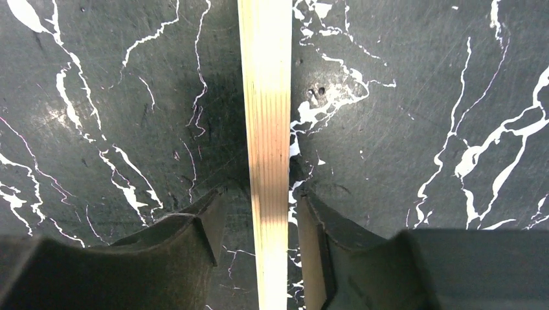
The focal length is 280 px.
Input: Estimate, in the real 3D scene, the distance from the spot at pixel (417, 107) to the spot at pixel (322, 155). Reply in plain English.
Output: Straight-line distance, the spot at pixel (417, 107) to the spot at pixel (322, 155): 53 millimeters.
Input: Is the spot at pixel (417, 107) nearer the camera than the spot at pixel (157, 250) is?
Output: No
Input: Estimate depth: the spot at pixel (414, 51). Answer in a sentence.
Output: The depth of the spot at pixel (414, 51) is 126 millimeters.
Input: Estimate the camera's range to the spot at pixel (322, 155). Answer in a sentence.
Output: The camera depth at the spot at pixel (322, 155) is 152 millimeters.
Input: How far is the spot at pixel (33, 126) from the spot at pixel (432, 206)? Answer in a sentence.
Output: The 3D distance between the spot at pixel (33, 126) and the spot at pixel (432, 206) comes to 225 millimeters.
